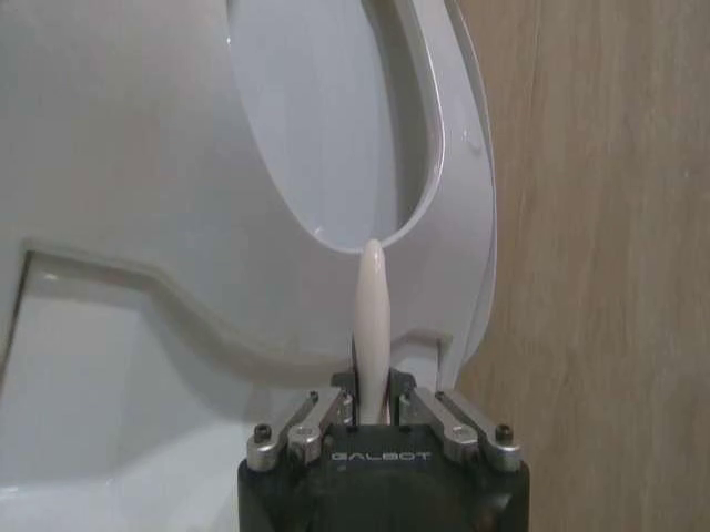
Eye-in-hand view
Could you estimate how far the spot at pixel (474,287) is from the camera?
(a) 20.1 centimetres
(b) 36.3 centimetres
b
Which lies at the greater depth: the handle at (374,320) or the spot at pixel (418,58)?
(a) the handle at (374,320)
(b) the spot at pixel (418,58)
b
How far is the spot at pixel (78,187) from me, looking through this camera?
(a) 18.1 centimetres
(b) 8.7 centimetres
a
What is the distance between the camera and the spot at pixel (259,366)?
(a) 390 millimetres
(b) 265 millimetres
b
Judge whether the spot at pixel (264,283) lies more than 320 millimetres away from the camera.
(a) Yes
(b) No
b
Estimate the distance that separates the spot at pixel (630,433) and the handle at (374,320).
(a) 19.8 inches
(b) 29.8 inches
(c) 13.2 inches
a
